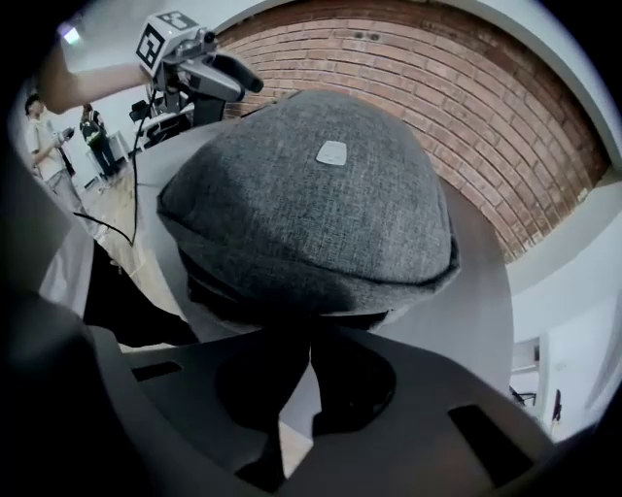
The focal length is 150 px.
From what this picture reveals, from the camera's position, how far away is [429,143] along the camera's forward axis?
410 millimetres
